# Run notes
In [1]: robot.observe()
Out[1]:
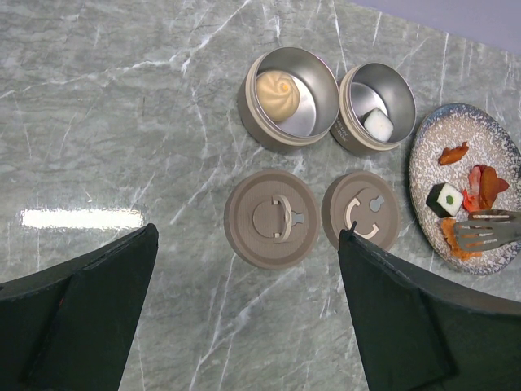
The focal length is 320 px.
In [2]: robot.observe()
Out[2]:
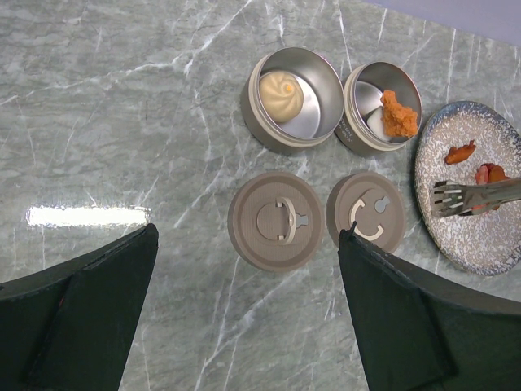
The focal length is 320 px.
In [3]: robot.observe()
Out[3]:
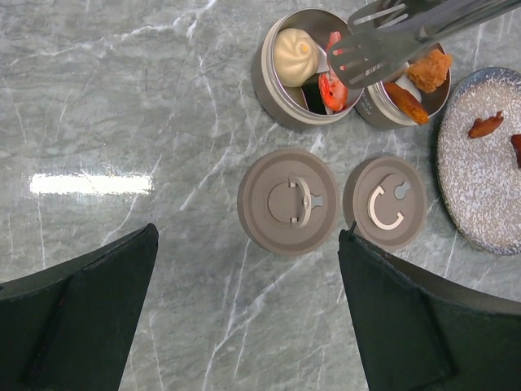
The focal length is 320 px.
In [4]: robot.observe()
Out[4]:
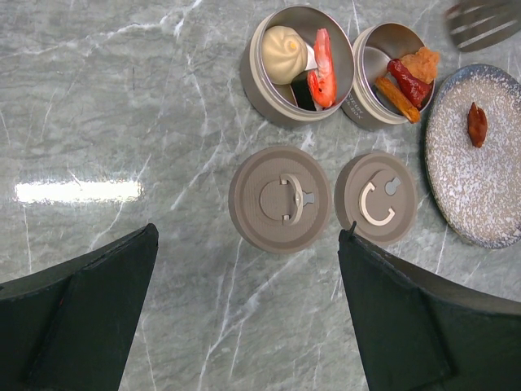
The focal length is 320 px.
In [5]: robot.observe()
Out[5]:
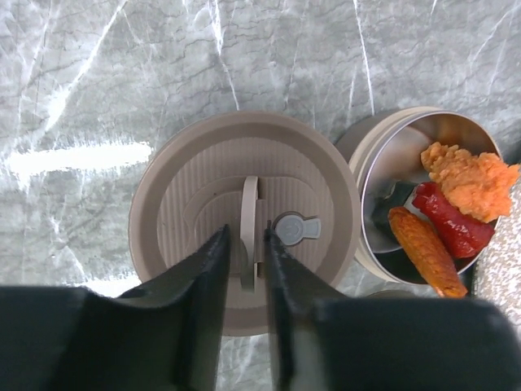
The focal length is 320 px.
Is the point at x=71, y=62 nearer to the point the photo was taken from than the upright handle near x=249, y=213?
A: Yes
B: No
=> B
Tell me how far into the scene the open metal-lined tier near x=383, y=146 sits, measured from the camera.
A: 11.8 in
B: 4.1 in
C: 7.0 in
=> C
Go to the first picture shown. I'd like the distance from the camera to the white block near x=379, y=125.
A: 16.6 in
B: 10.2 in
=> A
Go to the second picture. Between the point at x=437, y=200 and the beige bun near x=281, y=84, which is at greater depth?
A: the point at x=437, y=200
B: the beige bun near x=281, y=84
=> A
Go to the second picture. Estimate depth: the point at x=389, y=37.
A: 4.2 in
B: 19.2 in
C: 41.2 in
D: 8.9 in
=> B
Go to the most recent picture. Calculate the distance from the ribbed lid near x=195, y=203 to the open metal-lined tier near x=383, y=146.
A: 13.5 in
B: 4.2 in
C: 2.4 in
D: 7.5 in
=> B
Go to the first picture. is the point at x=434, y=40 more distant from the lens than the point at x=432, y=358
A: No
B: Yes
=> B
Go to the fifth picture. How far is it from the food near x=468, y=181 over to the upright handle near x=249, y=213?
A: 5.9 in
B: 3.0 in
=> A
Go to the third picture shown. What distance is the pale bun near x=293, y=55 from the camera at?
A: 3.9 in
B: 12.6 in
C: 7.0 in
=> B
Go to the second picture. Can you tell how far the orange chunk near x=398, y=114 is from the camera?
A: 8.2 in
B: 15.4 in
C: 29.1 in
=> B
